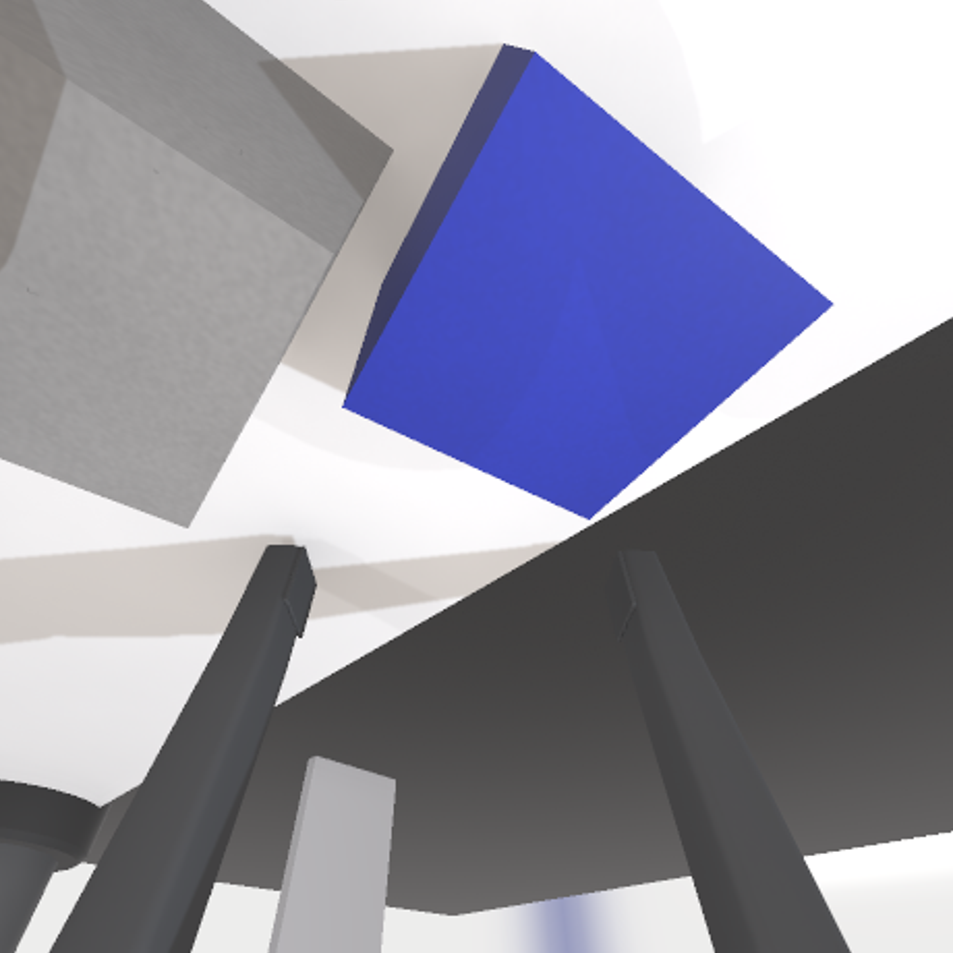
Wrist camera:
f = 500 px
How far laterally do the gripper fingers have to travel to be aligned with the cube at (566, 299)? About 1 centimetre right, I think.
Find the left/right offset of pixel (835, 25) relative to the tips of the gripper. Should be 5 centimetres right.
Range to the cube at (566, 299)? About 5 centimetres.
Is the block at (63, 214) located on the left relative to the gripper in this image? yes
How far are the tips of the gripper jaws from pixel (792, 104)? Estimated at 10 centimetres.
